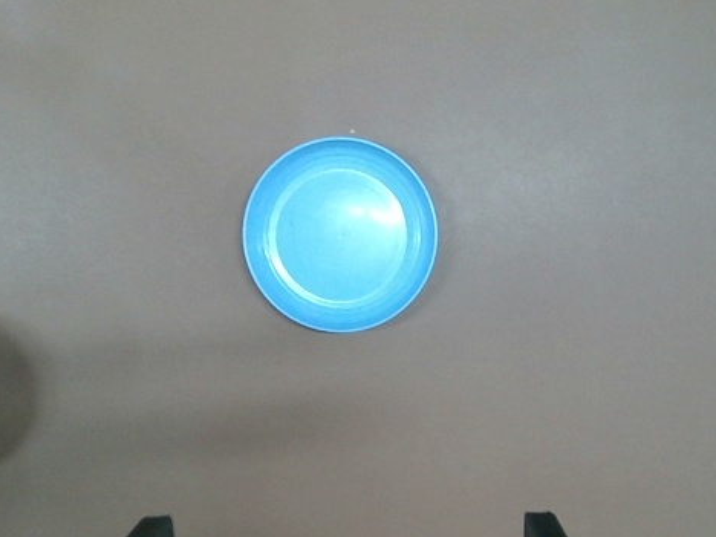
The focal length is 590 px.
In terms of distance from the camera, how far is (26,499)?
25.94 inches

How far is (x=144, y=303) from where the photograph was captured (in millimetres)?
643

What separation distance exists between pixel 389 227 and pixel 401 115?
116 millimetres

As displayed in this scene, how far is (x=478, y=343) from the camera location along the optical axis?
627 mm

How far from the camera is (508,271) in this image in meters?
0.622

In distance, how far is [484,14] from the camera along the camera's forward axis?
61.4 cm

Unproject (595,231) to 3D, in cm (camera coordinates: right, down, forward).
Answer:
(25.2, -3.9, 61.6)

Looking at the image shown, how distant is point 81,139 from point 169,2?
0.167m

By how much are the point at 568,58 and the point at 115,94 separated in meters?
0.468

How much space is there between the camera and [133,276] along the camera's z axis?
0.642m

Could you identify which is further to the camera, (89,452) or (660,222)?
(89,452)

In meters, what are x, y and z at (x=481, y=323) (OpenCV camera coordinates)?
(0.132, 0.059, 0.626)

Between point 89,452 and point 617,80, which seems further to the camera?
point 89,452

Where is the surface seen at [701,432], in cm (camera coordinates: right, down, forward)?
(37.8, 18.0, 61.9)

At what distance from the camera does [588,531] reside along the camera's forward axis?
0.629 metres

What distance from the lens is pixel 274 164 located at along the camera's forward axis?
0.602 m

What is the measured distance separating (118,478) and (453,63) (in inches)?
22.59

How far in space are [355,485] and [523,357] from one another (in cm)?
23.2

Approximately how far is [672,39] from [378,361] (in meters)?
0.452

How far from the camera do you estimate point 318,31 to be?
2.042 ft
